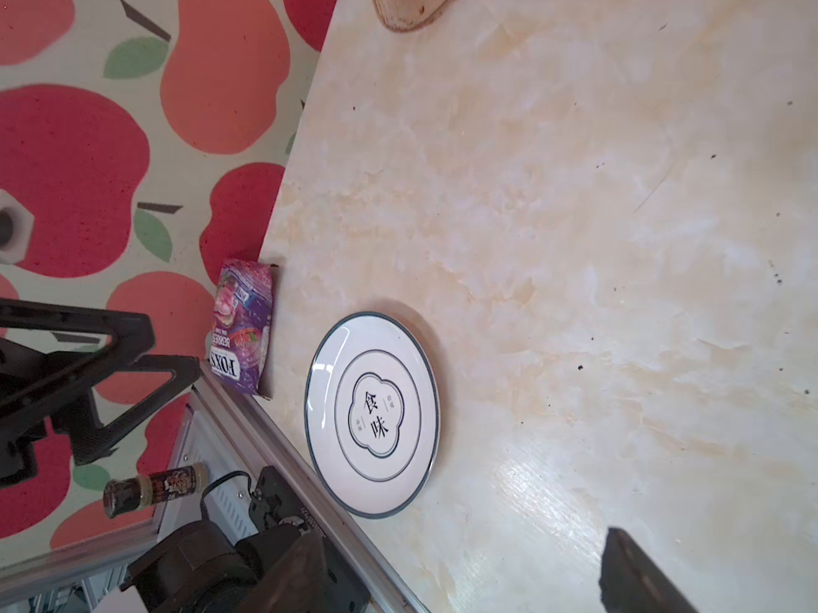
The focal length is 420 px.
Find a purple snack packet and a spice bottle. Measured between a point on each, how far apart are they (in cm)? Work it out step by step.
Purple snack packet: pixel (242, 330), depth: about 50.1 cm
Spice bottle: pixel (154, 487), depth: about 53.2 cm
Difference in the image plane: about 22.9 cm
Depth difference = 53.2 - 50.1 = 3.1 cm
Straight-line distance = sqrt(difference in the image plane^2 + depth difference^2) = sqrt(22.9^2 + 3.1^2) = 23.1 cm
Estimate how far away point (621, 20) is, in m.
0.310
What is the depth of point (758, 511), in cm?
24.3
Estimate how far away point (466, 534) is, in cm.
34.8
